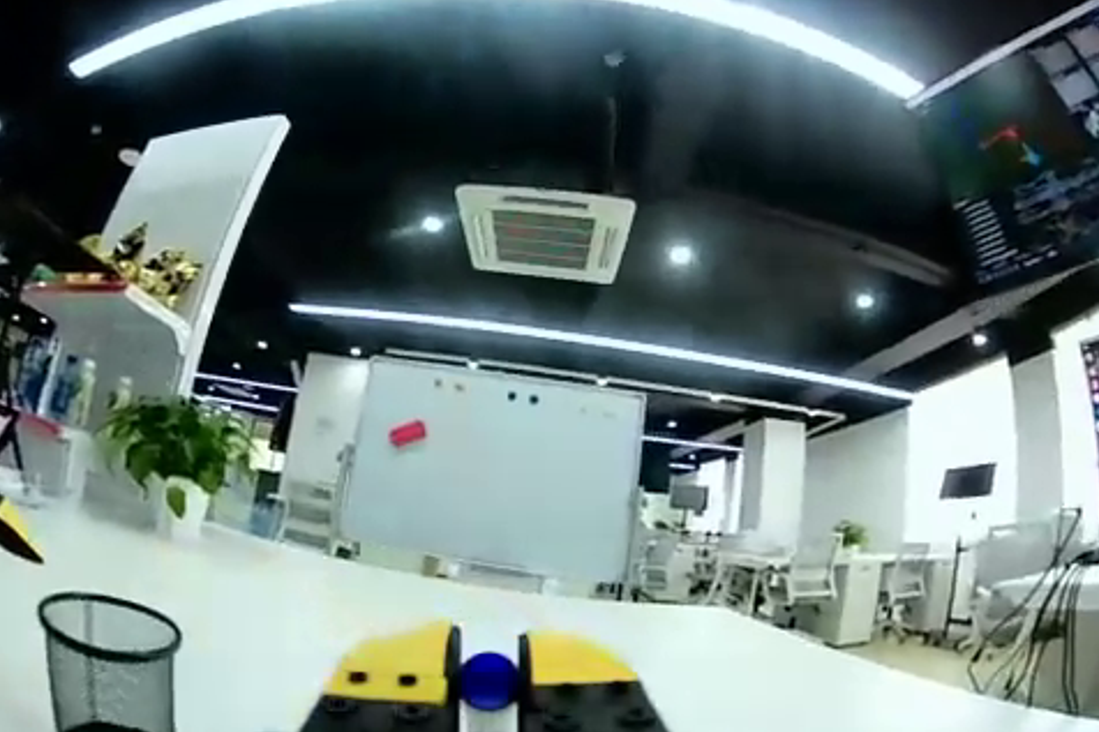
If the image centre were the origin and the x-axis pointed left, would the potted plant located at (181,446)'s x value be negative or positive?
A) positive B) negative
A
From the middle of the image, which direction, right or left, should a sideways sweep go so that it reaches the border having never met the potted plant?
A) left B) right
B
